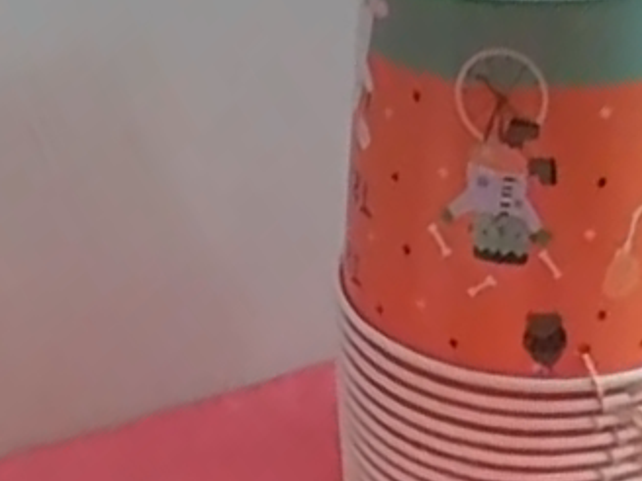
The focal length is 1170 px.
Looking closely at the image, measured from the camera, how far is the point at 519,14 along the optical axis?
1.216ft

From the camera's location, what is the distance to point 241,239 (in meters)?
0.826

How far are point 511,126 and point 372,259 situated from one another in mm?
85

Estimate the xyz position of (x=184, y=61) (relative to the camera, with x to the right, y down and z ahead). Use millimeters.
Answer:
(-94, -125, 829)

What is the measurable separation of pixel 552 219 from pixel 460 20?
0.072 m

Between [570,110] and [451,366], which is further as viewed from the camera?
[451,366]

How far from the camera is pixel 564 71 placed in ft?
1.249

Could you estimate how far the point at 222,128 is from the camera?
32.56 inches

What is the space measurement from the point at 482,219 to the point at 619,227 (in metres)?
0.046

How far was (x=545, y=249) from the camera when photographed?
390mm

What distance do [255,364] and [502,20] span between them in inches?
12.01

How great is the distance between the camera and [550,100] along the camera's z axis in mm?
371

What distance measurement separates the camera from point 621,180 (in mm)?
382

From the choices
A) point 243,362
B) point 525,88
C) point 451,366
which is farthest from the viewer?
point 243,362

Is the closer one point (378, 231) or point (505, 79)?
point (505, 79)

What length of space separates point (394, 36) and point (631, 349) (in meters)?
0.137

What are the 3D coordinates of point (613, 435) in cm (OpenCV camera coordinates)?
(10.6, 7.1, 41.8)

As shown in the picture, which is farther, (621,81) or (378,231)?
(378,231)

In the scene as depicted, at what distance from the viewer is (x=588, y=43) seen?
1.221 ft

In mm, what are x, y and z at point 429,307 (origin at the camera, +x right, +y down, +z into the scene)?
(39, 24, 417)

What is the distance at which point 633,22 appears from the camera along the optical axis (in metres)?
0.365

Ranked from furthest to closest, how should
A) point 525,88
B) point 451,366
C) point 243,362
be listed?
1. point 243,362
2. point 451,366
3. point 525,88

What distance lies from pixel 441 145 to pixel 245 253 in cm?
45.6
